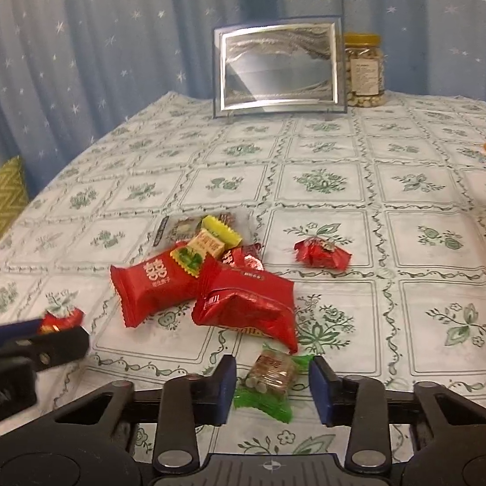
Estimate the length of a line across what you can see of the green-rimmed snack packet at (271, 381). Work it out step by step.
True size ≈ 3.2 cm
Opposite edges: (261, 411), (281, 352)
Size in pixels = √((281 − 261)² + (411 − 352)²) = 62 px
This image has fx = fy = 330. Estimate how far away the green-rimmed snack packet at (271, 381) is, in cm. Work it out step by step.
Depth = focal length × true size ÷ size in pixels = 330 × 3.2 ÷ 62 = 17.0 cm
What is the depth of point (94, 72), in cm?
65.6
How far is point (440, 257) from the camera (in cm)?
22.3
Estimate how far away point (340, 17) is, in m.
0.385
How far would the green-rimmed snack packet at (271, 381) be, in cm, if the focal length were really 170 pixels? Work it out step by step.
Depth = focal length × true size ÷ size in pixels = 170 × 3.2 ÷ 62 = 8.8 cm
